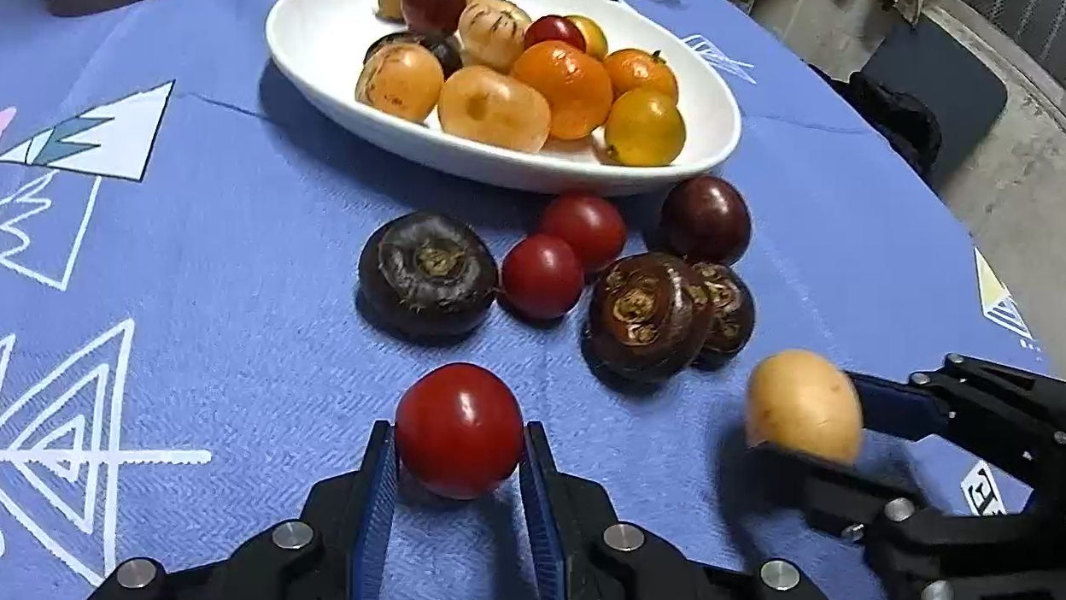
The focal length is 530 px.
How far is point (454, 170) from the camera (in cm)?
19.1
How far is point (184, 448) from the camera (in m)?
0.13
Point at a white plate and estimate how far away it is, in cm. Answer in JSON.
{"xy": [321, 28], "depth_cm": 26.2}
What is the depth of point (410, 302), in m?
0.15
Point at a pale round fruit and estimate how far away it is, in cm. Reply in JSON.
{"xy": [800, 399], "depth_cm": 12.3}
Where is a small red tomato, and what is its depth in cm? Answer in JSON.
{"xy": [459, 422], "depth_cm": 10.8}
